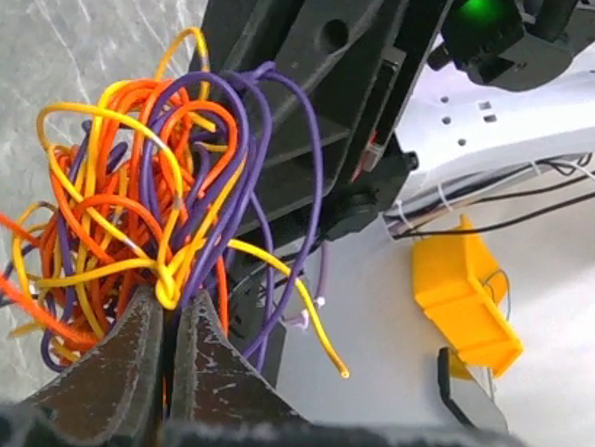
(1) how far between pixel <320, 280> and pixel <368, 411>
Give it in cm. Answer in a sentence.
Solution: A string stretched from pixel <320, 280> to pixel <368, 411> would measure 12.6 cm.
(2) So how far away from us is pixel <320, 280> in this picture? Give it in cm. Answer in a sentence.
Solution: The z-distance from the camera to pixel <320, 280> is 58.9 cm.
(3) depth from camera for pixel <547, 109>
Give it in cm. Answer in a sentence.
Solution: Looking through the camera, pixel <547, 109> is about 45.3 cm away.
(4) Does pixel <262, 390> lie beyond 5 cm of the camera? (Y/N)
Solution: Y
